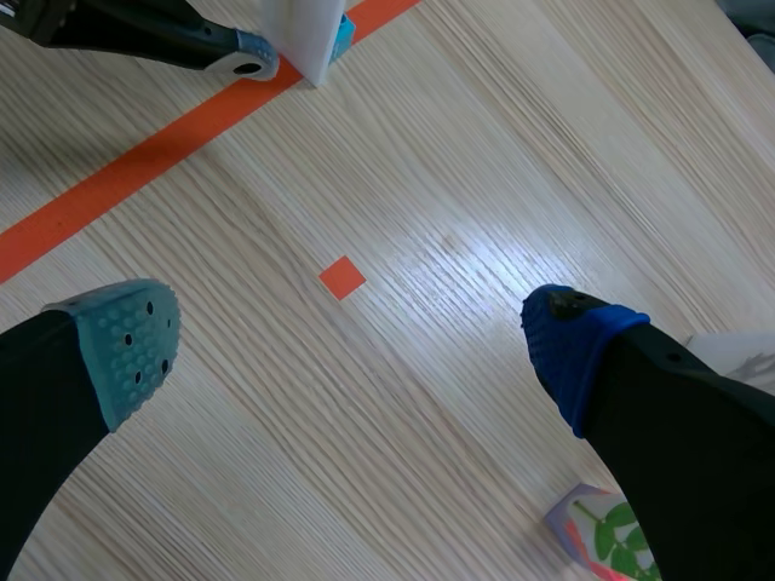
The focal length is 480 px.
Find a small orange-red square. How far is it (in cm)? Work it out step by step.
Location: (340, 277)
Edge pixels: (329, 288), (355, 267)
Apparent size = √((355 - 329)² + (288 - 267)²) = 33 px
Physical size ≈ 1.9 cm
Depth = focal length · physical size / apparent size = 480 · 1.9 / 33 = 27.6 cm
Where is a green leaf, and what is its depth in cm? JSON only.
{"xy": [603, 531], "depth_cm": 24.1}
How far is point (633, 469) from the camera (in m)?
0.083
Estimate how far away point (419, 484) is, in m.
0.265
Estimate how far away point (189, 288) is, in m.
0.248
